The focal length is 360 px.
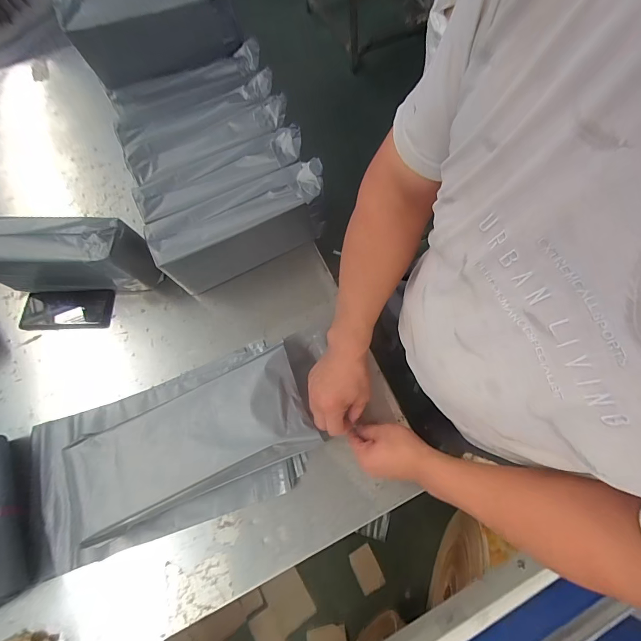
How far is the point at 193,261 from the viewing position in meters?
0.636

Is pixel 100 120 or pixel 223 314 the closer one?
pixel 223 314

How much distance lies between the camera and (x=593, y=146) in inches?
6.47

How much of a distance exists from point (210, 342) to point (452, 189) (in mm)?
554

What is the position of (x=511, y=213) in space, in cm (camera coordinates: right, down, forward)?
(12.3, -6.9, 21.7)

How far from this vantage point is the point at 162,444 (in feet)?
1.840

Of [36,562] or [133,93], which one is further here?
[133,93]

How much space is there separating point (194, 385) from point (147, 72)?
705 mm

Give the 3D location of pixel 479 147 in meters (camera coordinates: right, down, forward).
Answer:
(0.108, -0.118, 0.226)

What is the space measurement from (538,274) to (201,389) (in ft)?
1.647

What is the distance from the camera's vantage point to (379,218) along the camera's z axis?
0.415 m

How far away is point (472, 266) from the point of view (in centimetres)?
26.9

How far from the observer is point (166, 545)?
1.998ft

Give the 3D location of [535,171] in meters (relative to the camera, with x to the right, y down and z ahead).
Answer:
(0.126, -0.088, 0.194)

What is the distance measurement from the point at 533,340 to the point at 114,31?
0.917 m

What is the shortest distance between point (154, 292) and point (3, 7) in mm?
1885

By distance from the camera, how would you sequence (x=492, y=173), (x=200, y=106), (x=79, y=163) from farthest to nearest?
(x=79, y=163) → (x=200, y=106) → (x=492, y=173)

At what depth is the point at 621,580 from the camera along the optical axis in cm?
31.6

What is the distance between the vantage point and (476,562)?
2.883 feet

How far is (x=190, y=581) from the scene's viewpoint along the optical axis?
23.15 inches

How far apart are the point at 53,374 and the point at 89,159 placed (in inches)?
20.45

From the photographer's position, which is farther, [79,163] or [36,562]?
[79,163]

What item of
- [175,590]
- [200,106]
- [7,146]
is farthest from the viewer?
[7,146]
